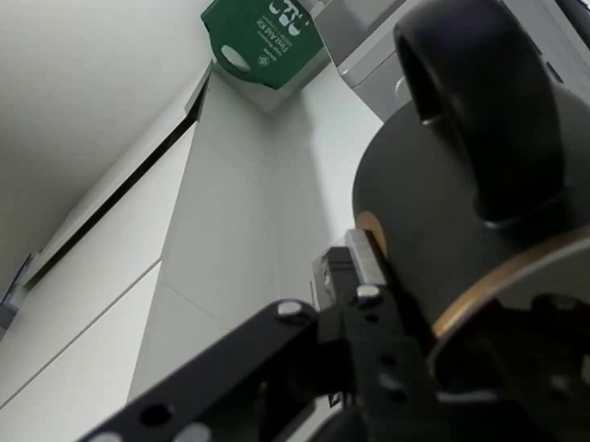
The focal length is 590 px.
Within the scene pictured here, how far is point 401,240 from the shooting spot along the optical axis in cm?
14.1

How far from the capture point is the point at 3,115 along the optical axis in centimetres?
150.9

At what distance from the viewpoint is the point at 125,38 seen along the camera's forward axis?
1.440m

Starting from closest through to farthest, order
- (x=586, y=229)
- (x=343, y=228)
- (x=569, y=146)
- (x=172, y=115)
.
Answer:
(x=586, y=229) → (x=569, y=146) → (x=343, y=228) → (x=172, y=115)

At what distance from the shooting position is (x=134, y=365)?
618 millimetres

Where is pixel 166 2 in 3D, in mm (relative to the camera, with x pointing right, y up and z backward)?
(-316, 540, -1407)

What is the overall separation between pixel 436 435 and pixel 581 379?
0.030 metres

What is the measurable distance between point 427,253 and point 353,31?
24.87 inches

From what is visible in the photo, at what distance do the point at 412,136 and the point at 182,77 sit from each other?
1.419m

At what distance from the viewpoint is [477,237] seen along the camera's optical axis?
0.122 meters

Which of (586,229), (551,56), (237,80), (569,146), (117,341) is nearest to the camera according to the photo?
(586,229)

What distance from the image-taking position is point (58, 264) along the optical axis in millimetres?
1361

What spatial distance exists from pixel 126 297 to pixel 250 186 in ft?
1.423

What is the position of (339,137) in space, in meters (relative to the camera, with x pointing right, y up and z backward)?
(0.092, 0.172, -1.186)

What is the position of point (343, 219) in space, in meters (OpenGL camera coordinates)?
(0.081, 0.003, -0.980)

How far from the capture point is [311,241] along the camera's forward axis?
3.304 ft

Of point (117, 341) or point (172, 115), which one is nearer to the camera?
point (117, 341)

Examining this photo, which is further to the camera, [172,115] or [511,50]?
[172,115]

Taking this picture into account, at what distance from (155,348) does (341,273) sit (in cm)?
54.9

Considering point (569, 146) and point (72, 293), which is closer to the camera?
point (569, 146)

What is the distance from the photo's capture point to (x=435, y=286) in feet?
0.400

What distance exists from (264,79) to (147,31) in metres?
0.316

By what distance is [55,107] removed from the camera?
1509 mm
